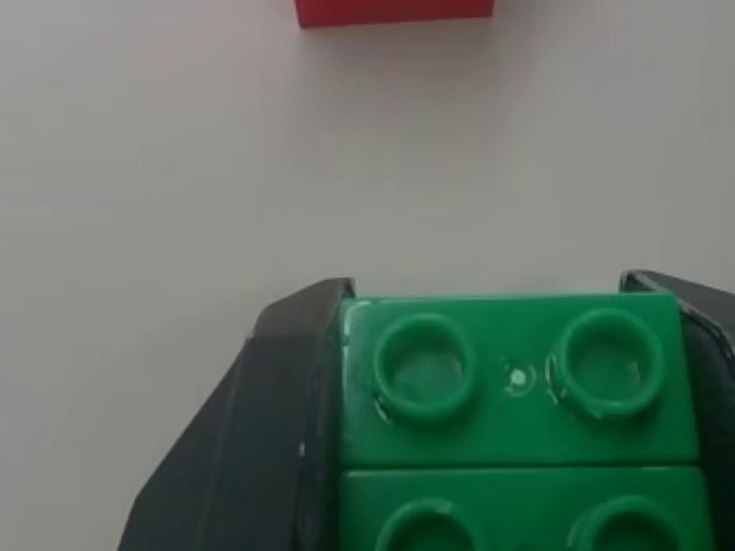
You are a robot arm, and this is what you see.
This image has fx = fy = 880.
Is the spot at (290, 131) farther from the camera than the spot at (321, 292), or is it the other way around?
The spot at (290, 131).
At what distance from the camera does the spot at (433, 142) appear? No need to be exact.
13 centimeters.
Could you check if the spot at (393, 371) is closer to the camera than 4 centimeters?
No.
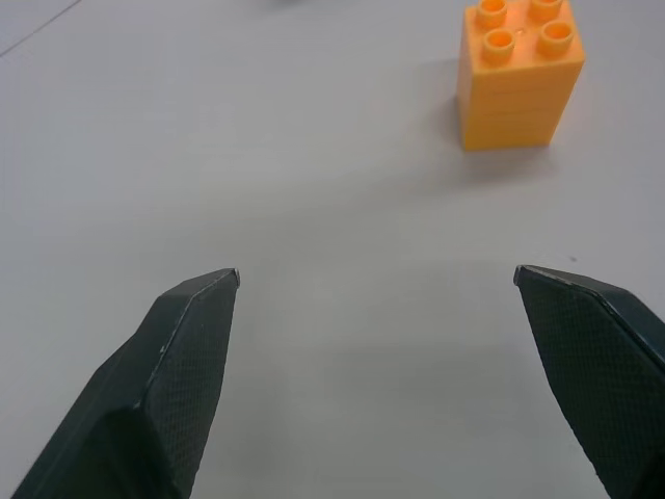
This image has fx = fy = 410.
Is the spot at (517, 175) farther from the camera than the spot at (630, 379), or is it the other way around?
The spot at (517, 175).
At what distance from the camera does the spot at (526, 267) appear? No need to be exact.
10 centimeters.
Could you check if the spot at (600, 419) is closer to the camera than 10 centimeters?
Yes.
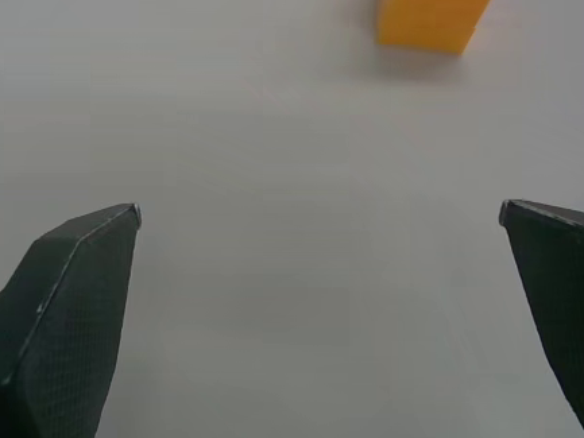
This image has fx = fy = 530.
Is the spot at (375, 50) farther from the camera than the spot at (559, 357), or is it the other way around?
The spot at (375, 50).
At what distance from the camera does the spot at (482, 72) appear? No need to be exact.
17 centimeters.
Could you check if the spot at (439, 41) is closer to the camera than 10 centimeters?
No.
